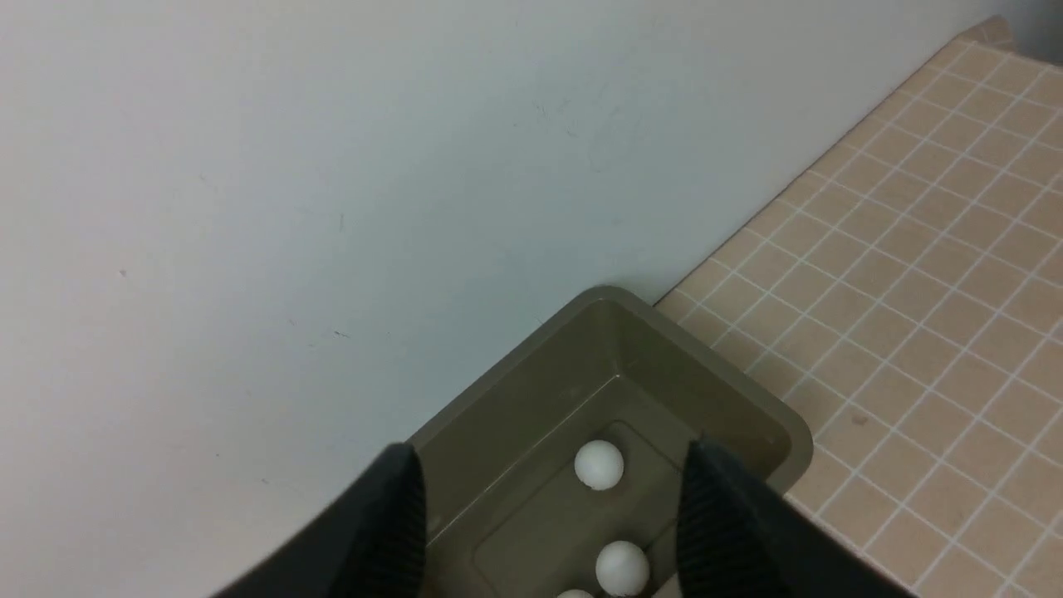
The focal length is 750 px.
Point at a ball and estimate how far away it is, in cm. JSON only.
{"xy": [600, 459], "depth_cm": 58.3}
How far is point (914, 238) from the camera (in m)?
0.719
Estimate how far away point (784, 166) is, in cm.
75.9
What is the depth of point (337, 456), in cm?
54.3
